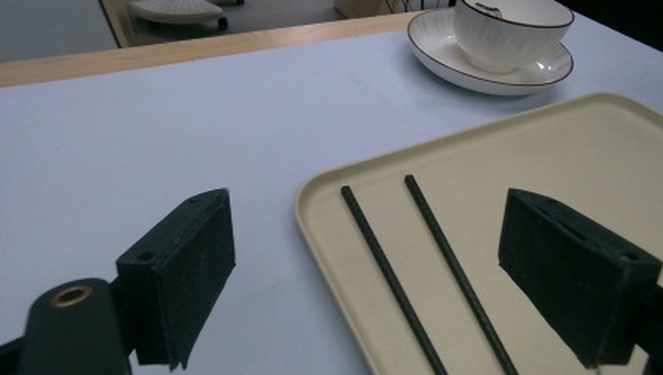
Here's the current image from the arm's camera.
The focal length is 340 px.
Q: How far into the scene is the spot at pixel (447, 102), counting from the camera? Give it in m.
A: 0.341
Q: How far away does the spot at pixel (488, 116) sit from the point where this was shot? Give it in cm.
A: 33.1
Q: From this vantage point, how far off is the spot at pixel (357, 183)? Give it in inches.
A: 10.0
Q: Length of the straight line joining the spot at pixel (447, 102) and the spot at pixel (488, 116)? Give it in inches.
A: 1.6
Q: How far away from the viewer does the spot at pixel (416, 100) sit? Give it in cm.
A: 34.0
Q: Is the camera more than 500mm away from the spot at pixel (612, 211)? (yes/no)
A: no
